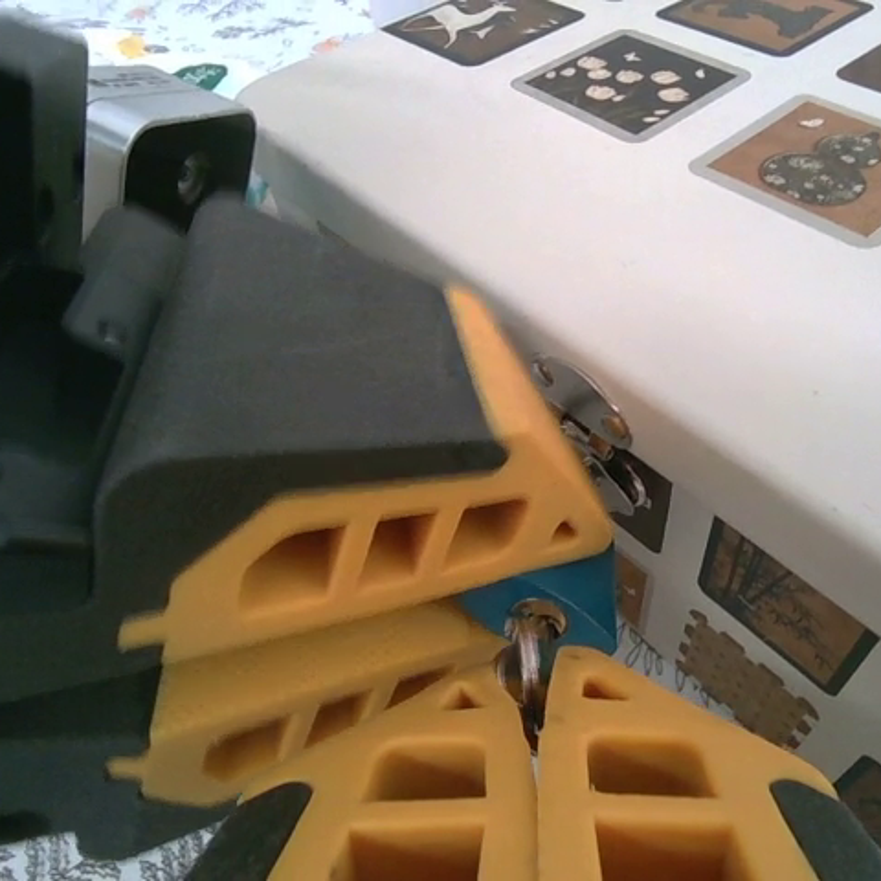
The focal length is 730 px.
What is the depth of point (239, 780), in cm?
8.7
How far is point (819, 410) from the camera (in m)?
0.10
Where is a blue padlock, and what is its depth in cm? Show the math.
Pixel: (580, 586)
Edge pixels: (457, 601), (615, 601)
Size in the image = 615 − 457 = 158 px
Physical size ≈ 2.2 cm
Depth = focal length × physical size ÷ size in the image = 730 × 2.2 ÷ 158 = 10.2 cm
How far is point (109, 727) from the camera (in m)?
0.07
